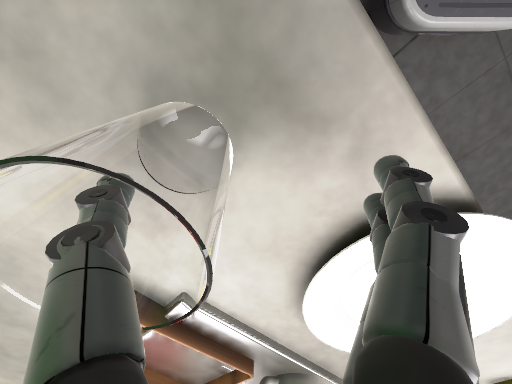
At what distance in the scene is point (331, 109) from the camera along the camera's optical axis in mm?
154

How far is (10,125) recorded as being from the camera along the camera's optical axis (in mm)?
163

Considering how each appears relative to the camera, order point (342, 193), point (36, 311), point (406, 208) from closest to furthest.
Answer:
1. point (406, 208)
2. point (342, 193)
3. point (36, 311)

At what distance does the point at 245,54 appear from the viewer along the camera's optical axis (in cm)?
13.8

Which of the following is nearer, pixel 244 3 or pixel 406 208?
pixel 406 208

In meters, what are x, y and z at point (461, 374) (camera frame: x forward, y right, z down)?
(0.034, 0.032, 0.028)

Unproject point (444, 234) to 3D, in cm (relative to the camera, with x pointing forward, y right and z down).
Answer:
(6.3, 5.3, 1.2)

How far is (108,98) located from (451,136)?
54.60 inches

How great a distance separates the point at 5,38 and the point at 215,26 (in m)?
0.13

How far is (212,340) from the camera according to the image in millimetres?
287

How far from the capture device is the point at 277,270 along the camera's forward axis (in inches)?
9.34

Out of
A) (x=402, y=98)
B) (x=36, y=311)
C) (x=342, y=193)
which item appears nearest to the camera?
(x=402, y=98)

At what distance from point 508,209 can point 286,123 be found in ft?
5.90

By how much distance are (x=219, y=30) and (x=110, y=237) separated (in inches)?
5.00

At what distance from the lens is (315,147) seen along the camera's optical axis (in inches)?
6.61

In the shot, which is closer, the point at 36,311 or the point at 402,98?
the point at 402,98

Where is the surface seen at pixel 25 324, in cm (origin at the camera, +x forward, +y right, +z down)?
(29.8, -30.6, 17.6)

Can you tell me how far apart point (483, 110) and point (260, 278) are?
52.91 inches

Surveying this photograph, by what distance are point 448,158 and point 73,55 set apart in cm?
27.0

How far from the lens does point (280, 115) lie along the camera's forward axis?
0.16 meters

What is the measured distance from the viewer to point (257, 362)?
12.49 inches

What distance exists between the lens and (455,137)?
1066mm
